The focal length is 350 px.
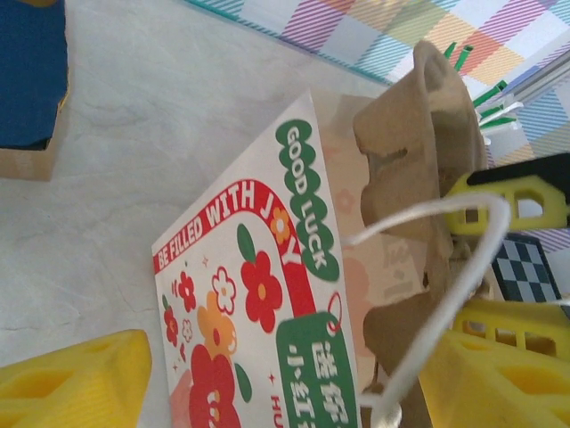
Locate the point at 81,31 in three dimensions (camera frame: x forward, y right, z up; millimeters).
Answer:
(445, -255, 236)

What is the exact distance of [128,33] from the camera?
1.576ft

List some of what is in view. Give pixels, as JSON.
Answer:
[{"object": "printed bag", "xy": [267, 312]}, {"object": "white cord handle", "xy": [475, 271]}, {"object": "carrier", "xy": [419, 178]}]

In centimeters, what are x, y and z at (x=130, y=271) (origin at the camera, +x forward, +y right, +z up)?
(36.1, -15.5, -5.8)

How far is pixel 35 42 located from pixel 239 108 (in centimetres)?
25.4

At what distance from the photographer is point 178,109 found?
1.543 feet

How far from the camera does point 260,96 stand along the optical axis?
557mm

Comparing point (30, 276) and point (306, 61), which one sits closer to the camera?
point (30, 276)

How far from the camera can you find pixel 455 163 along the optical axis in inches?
6.39

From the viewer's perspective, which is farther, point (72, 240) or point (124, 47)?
point (124, 47)

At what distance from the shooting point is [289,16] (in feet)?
2.06

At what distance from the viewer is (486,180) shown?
0.447 ft

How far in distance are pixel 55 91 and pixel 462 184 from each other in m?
0.38

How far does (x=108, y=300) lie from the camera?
0.34 metres

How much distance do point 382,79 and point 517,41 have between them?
0.28m

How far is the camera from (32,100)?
328 mm

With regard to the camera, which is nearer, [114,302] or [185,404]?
[185,404]

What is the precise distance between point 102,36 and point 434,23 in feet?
1.92
